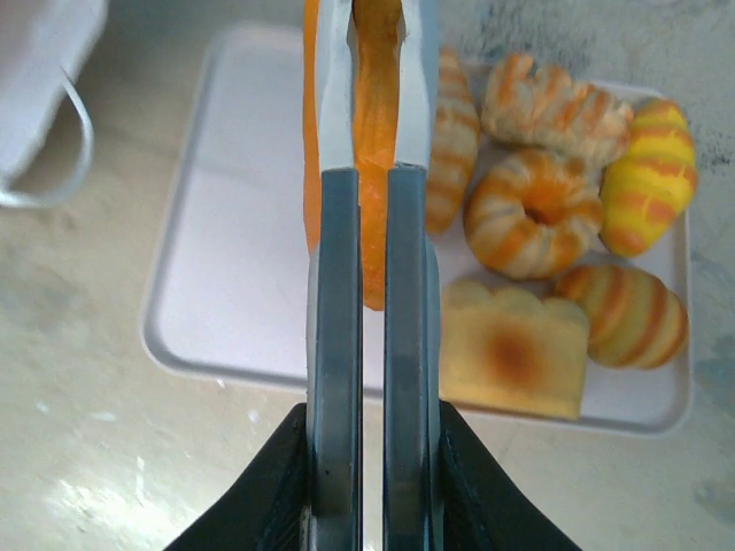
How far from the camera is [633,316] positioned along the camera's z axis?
0.282 m

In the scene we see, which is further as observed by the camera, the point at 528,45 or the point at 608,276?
the point at 528,45

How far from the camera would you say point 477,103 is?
34.8 centimetres

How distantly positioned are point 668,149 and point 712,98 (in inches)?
4.58

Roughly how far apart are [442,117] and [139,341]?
256 millimetres

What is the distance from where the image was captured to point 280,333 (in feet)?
1.020

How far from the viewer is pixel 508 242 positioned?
0.295 meters

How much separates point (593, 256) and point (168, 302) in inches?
12.20

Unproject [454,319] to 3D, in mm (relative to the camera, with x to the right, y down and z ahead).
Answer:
(52, 28, 270)

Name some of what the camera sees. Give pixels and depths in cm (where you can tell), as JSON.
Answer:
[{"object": "tray", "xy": [230, 230], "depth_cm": 32.4}, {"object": "long orange bread stick", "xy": [373, 126], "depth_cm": 11.2}, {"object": "striped bun", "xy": [626, 316], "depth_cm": 28.3}, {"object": "braided stick", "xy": [456, 126], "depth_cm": 30.3}, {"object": "ring bun", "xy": [534, 212]}]

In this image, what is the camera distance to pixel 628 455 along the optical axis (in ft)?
1.020

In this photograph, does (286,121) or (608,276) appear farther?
(286,121)

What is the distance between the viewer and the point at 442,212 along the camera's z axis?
0.310m

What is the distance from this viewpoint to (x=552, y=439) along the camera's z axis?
0.310 meters

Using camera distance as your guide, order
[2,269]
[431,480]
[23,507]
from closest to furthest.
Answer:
[431,480] < [23,507] < [2,269]

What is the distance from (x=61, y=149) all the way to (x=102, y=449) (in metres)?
0.218

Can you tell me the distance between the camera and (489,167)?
347 millimetres

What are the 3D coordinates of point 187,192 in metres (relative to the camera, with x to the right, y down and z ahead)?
(-0.132, -0.059, 0.328)
